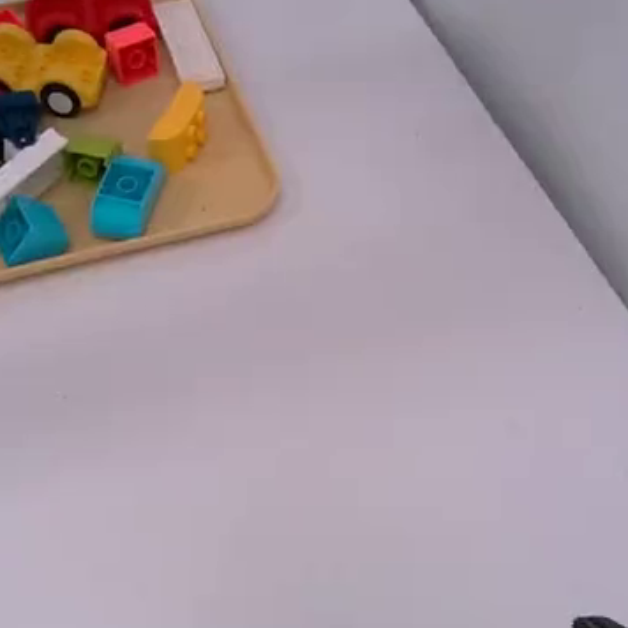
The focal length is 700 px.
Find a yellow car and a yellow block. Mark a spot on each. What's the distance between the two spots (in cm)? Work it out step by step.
Yellow car: pixel (62, 71), depth ≈ 48.5 cm
Yellow block: pixel (177, 138), depth ≈ 45.1 cm
Gap across the image ≈ 10.4 cm
Depth gap = 48.5 - 45.1 = 3.4 cm
Straight-line distance = √(gap across the image² + depth gap²) = √(10.4² + 3.4²) = 10.9 cm
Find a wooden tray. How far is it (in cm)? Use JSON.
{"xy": [231, 186], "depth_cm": 47.0}
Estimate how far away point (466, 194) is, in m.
0.474
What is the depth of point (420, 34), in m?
0.552
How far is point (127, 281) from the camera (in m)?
0.435
